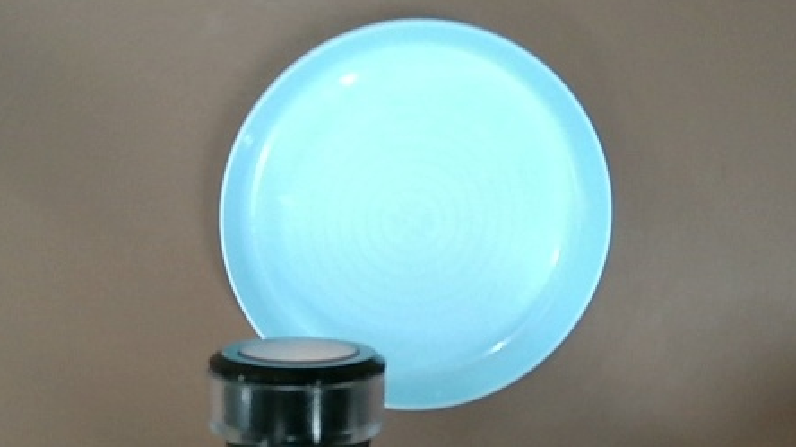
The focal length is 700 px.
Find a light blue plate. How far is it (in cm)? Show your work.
Pixel: (416, 201)
Edges: (250, 115), (589, 299)
Apparent size = sqrt((589 - 250)^2 + (299 - 115)^2) = 386 px
True size ≈ 18.5 cm
Depth = focal length * true size / apparent size = 700 * 18.5 / 386 = 33.5 cm
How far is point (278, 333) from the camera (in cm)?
34.9
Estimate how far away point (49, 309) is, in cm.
36.0
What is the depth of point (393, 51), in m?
0.321
